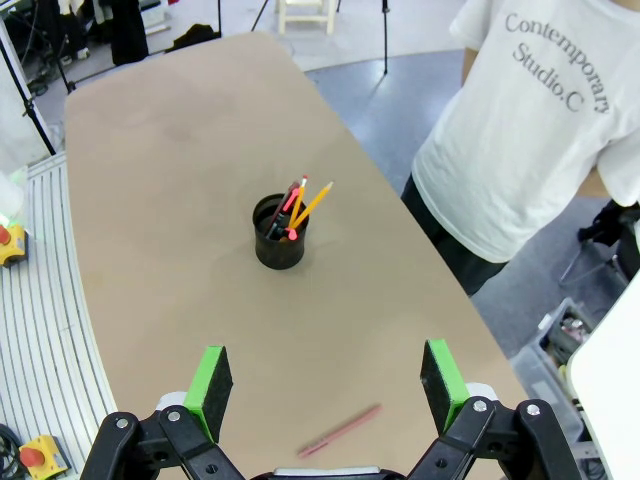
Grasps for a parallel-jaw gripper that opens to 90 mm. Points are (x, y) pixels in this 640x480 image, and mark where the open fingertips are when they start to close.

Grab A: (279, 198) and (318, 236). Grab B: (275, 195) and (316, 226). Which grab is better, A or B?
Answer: B

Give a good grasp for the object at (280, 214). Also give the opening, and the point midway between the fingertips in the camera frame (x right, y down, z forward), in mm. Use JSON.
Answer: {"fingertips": [[268, 205], [311, 238]], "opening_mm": 84, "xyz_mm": [-45, -40, 530]}

